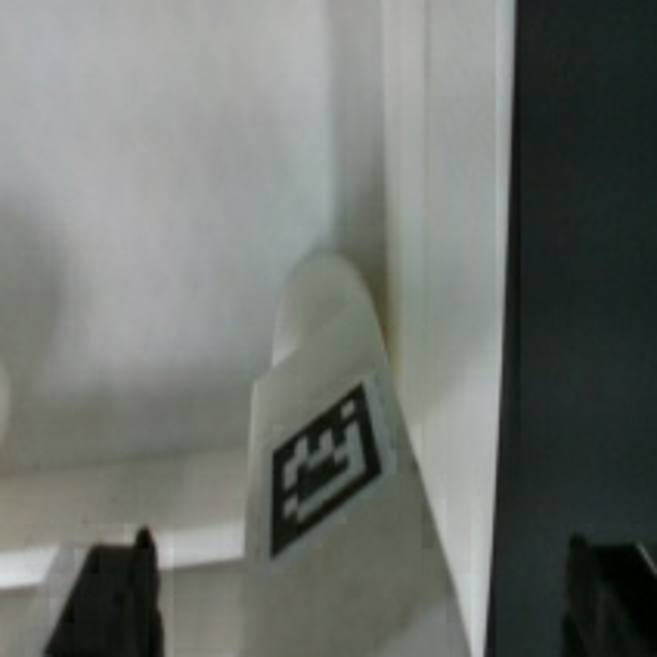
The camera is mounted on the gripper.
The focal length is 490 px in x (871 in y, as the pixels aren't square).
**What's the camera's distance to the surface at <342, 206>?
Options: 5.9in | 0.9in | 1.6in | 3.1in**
5.9in

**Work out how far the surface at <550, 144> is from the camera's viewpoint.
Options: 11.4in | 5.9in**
5.9in

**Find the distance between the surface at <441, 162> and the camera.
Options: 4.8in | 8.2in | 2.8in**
4.8in

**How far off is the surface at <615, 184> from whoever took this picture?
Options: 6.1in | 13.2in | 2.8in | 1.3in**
6.1in

